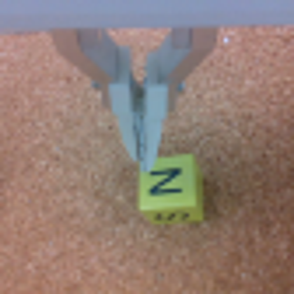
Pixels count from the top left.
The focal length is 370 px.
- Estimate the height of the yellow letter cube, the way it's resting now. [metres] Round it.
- 0.03m.
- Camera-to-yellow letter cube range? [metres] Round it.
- 0.21m.
